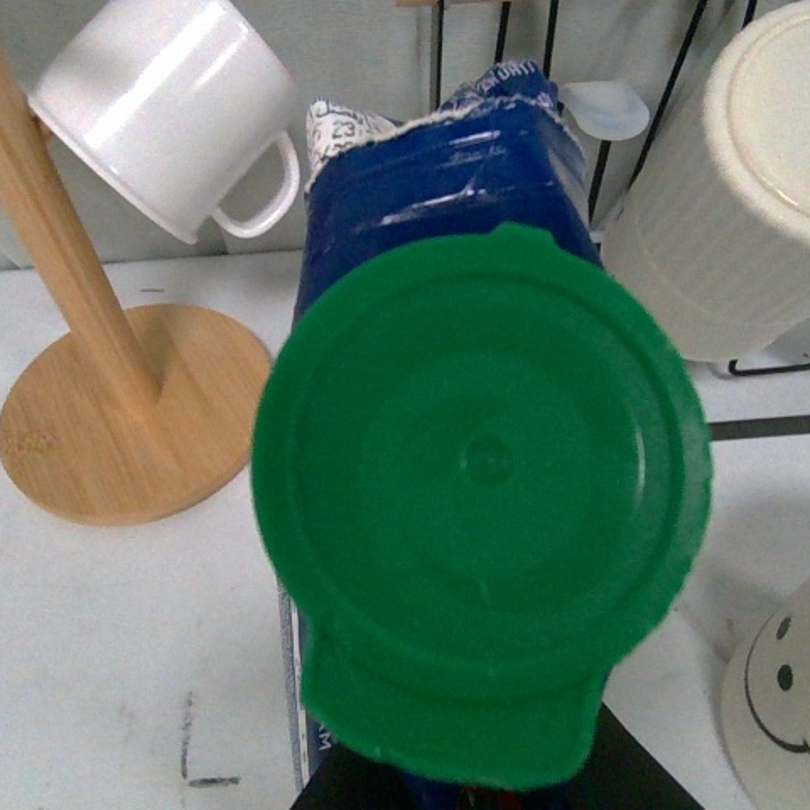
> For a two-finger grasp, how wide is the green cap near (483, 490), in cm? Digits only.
3.7
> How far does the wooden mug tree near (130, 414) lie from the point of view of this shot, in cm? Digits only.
30.2
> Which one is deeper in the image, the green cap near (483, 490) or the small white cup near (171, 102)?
small white cup
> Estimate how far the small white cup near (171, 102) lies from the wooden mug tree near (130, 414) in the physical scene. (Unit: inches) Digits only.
5.7
